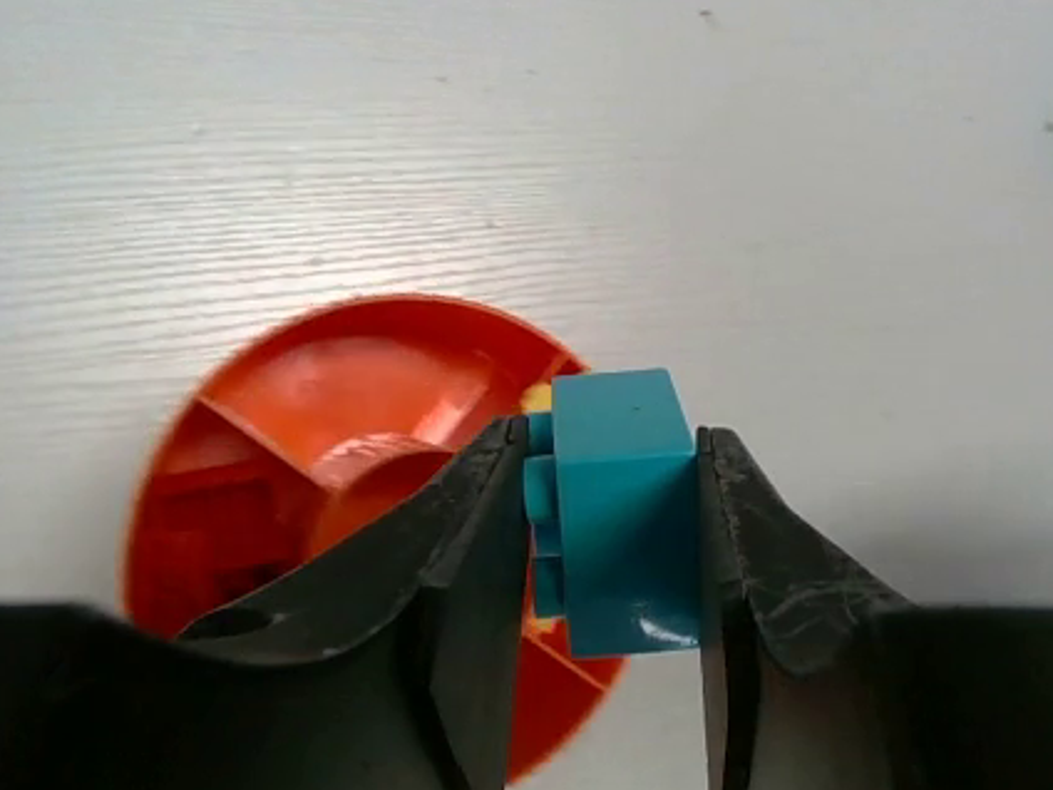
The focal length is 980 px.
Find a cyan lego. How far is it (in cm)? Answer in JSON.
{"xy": [612, 500], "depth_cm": 13.0}
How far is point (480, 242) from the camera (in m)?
0.387
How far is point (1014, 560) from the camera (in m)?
0.485
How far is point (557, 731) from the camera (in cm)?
29.4
